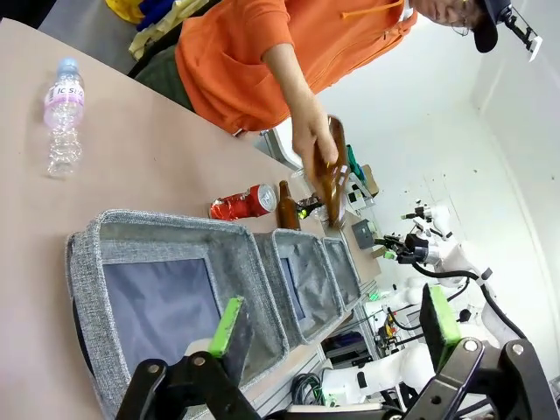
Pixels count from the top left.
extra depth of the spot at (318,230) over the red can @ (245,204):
2.2 feet
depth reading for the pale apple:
can't see any pale apple
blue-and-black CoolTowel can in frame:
no
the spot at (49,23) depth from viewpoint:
3.9 feet
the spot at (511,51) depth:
6.9 feet
